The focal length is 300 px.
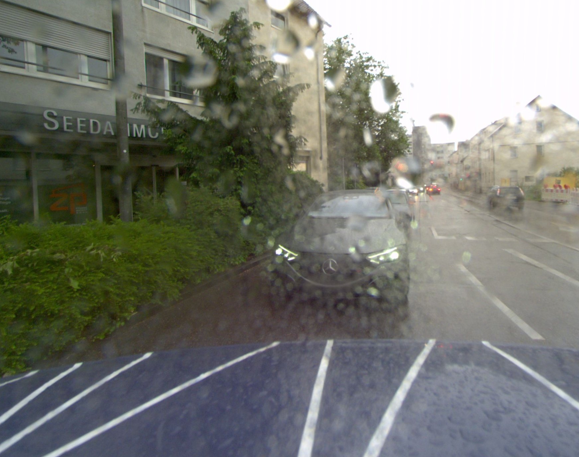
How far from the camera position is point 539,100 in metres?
30.1

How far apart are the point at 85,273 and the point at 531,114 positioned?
43270mm

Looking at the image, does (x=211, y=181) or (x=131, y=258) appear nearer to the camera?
(x=131, y=258)

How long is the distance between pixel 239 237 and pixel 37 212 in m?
7.67

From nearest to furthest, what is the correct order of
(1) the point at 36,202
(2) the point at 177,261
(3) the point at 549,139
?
(2) the point at 177,261, (1) the point at 36,202, (3) the point at 549,139

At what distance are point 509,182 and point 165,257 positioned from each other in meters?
35.6

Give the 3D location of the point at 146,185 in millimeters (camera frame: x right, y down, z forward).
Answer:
(-7539, -2457, 17460)

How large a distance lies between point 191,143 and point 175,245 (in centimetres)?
303

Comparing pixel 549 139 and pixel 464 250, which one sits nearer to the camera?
pixel 464 250

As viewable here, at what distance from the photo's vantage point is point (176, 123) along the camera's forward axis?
23.0 ft

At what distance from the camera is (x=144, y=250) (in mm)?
4485

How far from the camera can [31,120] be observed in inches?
292

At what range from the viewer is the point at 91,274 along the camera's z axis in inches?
139

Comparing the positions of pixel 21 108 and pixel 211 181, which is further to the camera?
pixel 21 108

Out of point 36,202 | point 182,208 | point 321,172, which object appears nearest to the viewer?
point 182,208

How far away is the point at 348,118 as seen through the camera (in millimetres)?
23805

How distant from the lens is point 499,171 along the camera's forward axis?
33.2 metres

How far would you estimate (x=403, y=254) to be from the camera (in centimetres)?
380

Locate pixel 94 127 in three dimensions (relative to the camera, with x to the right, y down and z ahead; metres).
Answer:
(-4.77, -2.56, 8.02)

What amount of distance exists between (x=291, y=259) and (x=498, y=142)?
3978 cm

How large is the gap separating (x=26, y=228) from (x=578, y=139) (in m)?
45.9

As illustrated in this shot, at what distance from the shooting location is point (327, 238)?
4244 millimetres

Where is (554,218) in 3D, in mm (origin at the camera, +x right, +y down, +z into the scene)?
(19556, -631, 19733)
